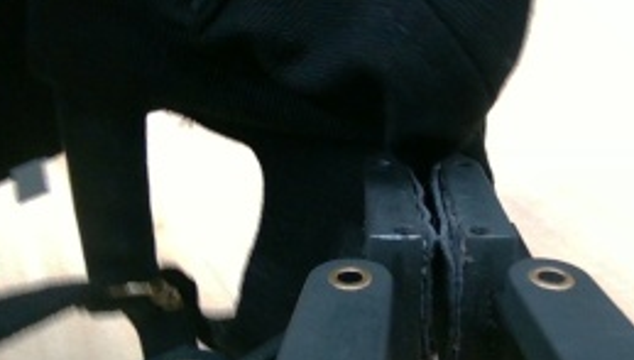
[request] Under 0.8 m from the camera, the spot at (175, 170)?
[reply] yes
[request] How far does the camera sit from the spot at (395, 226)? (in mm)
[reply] roughly 82 mm
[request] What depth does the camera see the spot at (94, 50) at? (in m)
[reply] roughly 0.112 m
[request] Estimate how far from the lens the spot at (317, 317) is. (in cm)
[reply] roughly 6.3 cm
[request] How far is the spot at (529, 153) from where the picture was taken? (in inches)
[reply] roughly 12.5 in
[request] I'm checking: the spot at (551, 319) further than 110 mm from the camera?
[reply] no
